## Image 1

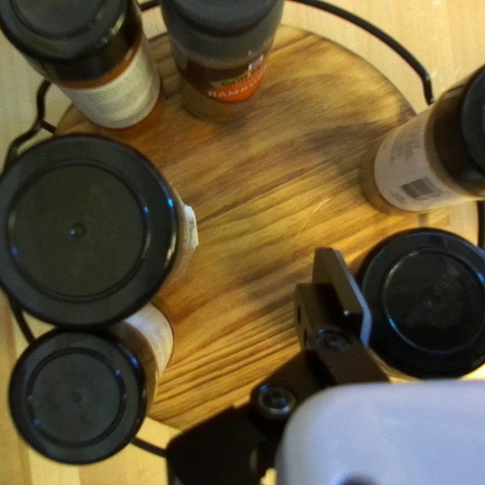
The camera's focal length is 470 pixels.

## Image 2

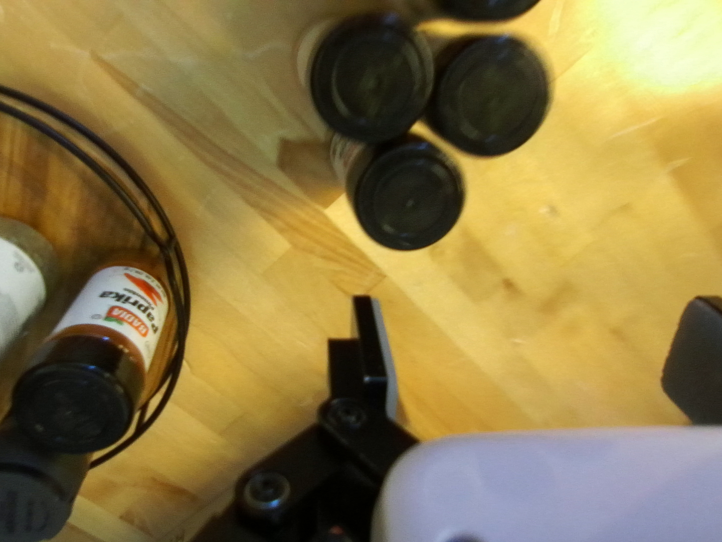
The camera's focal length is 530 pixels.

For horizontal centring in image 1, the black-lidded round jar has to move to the right.
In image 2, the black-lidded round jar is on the right.
